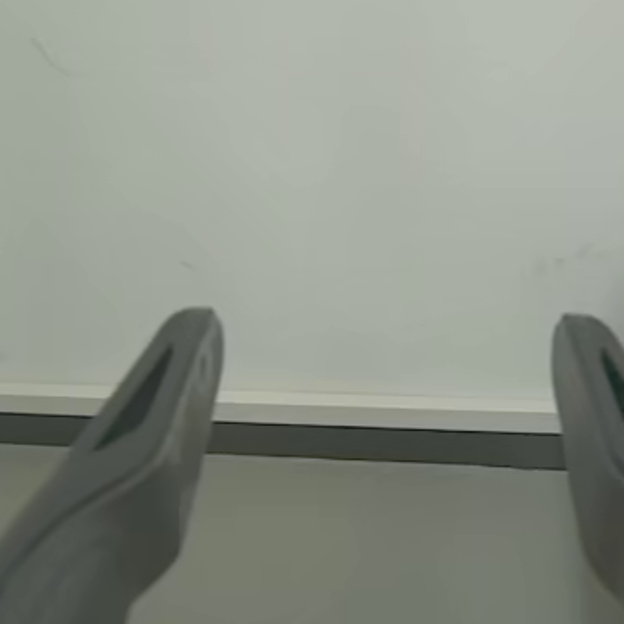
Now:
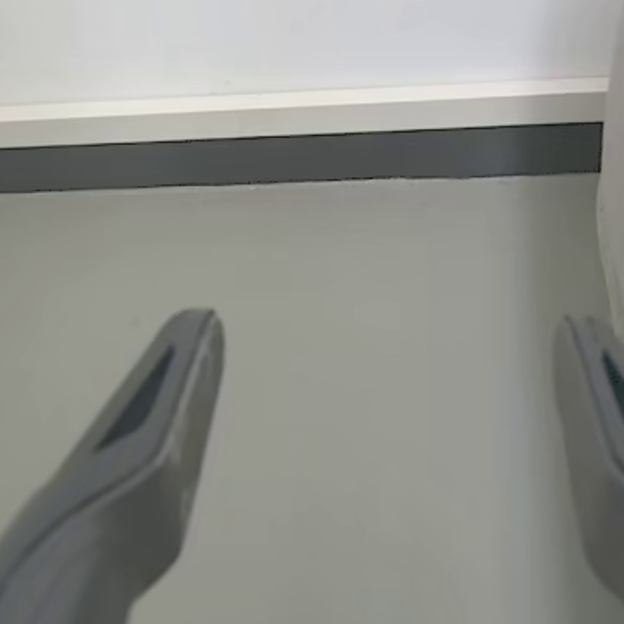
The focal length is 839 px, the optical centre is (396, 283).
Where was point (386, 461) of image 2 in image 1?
out of view
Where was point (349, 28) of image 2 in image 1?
[443, 357]
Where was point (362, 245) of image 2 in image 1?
[440, 517]
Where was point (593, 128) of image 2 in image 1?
hidden
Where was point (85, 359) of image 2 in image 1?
[225, 594]
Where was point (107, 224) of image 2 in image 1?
[243, 485]
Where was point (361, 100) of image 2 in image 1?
[447, 407]
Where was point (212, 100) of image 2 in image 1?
[336, 398]
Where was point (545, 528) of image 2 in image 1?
out of view
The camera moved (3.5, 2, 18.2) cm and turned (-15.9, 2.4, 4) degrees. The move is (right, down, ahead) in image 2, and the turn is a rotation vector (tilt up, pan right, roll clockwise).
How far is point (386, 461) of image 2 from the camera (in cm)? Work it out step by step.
In image 1: out of view, so can't triangulate
Depth ≈ 43.5 cm
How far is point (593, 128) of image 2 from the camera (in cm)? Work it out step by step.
In image 1: hidden, so can't triangulate
Depth ≈ 53.1 cm
